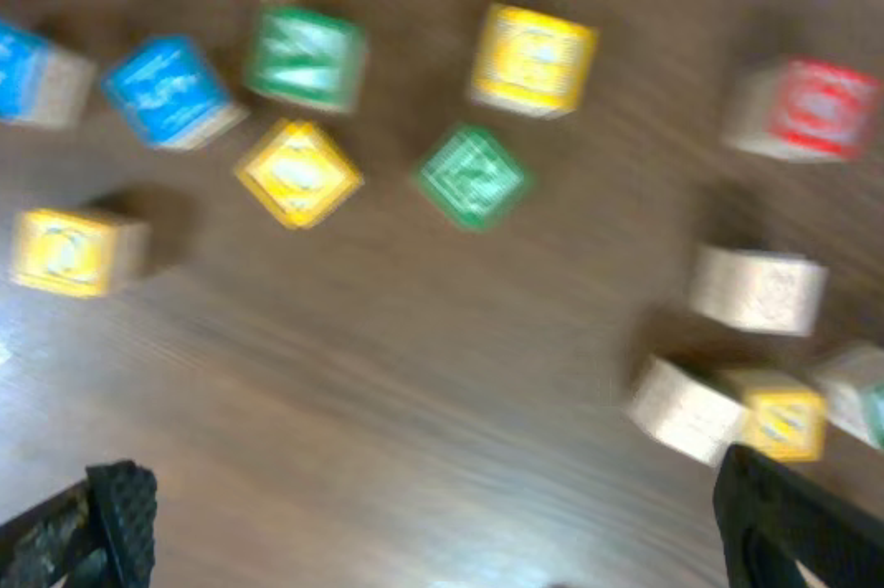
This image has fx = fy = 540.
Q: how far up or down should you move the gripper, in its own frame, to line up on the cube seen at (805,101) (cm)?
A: Up by 5.0 cm
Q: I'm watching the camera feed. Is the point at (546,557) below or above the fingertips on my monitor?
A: Below
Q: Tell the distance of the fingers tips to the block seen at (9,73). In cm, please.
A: 21.5 cm
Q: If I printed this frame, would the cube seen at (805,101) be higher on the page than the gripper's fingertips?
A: Yes
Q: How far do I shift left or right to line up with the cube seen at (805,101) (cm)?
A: Right by 14.9 cm
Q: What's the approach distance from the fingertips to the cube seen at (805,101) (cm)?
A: 14.6 cm
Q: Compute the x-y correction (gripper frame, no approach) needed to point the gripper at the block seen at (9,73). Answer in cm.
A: Left by 15.0 cm, then up by 6.1 cm
